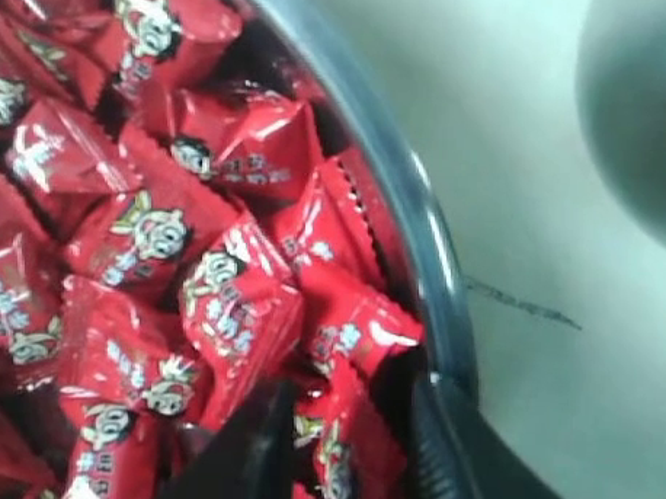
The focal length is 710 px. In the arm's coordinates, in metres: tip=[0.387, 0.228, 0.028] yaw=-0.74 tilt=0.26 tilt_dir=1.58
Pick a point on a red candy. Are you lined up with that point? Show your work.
Red candy: at (64, 160)
Spot straight below the gripper: (364, 400)
Gap right in the picture ≈ -0.068 m
Gap up in the picture ≈ 0.040 m
Picture right, in the arm's axes = (cos(yaw), sin(yaw)) = (cos(-0.74), sin(-0.74)) = (0.738, -0.674)
Picture up, in the arm's axes = (-sin(yaw), cos(yaw)) = (0.674, 0.738)
Move = gap right × picture right + gap up × picture up = -0.068 × (0.738, -0.674) + 0.040 × (0.674, 0.738) = (-0.023, 0.075) m
Goal = tip + move = (0.387, 0.228) + (-0.023, 0.075) = (0.364, 0.303) m
Length of the move = √((-0.023)² + 0.075²) = 0.078 m
Lined up (within 0.02 m)? 0.078 ≥ 0.02, so no
